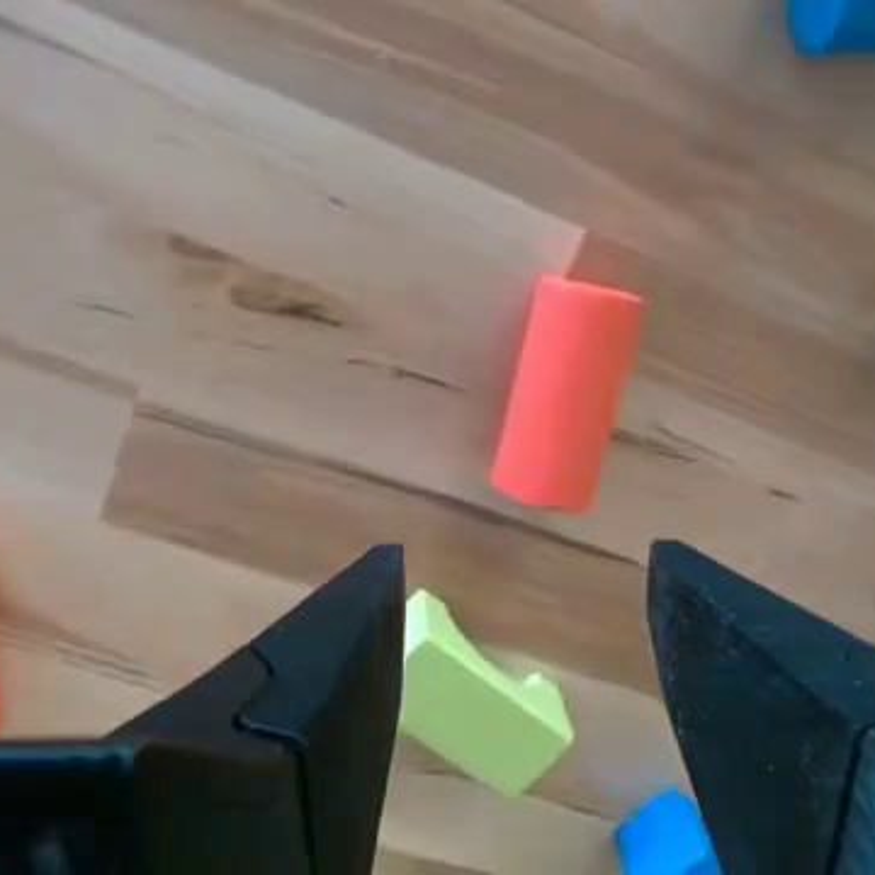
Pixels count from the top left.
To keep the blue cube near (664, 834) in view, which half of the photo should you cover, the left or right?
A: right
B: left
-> B
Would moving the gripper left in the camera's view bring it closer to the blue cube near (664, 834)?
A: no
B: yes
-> A
